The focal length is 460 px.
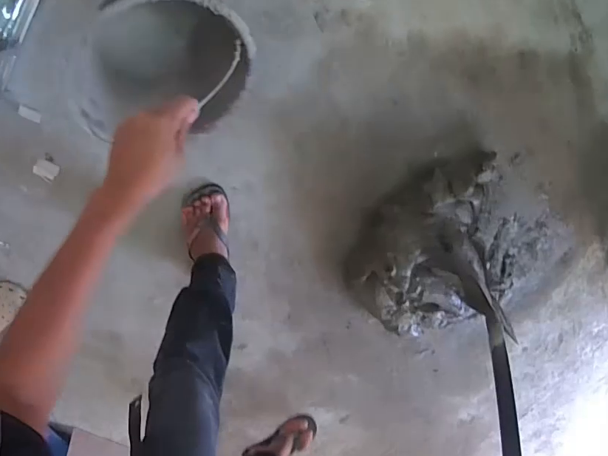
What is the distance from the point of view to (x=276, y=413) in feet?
4.189

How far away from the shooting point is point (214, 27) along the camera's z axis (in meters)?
0.666

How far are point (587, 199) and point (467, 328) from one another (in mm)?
491

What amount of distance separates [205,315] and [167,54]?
0.458 meters

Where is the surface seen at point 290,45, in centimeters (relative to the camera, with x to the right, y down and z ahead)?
(-2.5, -34.7, 81.7)

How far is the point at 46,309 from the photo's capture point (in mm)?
356

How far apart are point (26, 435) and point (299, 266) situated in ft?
2.729

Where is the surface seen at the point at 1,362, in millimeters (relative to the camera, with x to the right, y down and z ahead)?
(-263, 111, 318)

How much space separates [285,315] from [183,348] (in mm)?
458

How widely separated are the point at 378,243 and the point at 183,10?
2.052 ft

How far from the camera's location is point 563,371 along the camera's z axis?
1364 mm

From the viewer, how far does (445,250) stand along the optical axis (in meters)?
0.984

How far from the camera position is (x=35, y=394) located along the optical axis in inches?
12.61

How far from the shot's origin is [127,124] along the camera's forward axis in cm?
44.0

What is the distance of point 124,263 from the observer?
1.037m

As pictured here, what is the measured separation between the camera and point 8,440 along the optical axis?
0.218 m

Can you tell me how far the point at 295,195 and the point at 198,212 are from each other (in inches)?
8.11

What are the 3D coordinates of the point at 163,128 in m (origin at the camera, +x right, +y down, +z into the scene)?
(-0.143, -0.104, 0.444)
